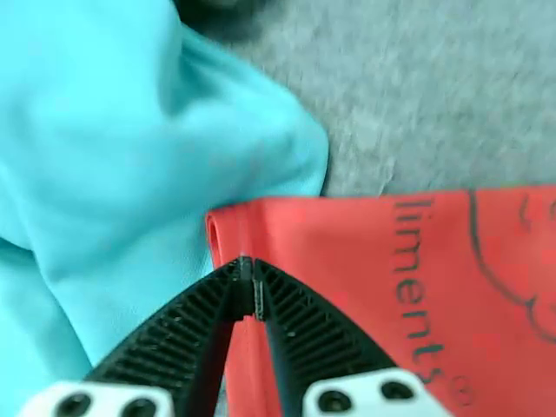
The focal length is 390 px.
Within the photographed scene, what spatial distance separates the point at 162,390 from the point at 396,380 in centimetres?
4.6

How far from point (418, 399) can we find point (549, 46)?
0.638 feet

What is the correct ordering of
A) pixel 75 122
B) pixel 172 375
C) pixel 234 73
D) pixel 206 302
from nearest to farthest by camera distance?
pixel 172 375 < pixel 206 302 < pixel 75 122 < pixel 234 73

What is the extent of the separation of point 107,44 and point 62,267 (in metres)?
0.086

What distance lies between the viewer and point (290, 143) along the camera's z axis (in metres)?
0.172

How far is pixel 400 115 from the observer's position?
0.186m

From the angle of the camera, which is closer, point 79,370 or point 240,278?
point 240,278

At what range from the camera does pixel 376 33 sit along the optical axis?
0.192 meters

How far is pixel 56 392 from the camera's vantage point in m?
0.075

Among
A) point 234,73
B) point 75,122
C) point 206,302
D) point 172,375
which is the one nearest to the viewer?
point 172,375

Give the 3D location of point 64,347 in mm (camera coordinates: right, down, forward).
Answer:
(-82, 58, 161)

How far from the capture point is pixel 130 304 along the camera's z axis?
0.161 meters

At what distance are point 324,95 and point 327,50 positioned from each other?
2.2 centimetres

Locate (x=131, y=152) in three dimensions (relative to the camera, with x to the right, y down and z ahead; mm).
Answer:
(-50, -19, 145)

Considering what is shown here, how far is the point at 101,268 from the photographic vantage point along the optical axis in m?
0.159

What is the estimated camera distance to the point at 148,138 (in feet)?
0.476

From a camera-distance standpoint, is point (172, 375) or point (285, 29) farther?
point (285, 29)

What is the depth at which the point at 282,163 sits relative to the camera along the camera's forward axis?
0.173 meters

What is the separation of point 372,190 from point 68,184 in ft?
0.413

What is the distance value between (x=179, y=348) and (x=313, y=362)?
30mm

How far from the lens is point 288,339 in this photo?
9.4cm

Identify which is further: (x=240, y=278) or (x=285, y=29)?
(x=285, y=29)

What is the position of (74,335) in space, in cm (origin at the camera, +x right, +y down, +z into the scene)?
(-8.0, 5.4, 16.4)
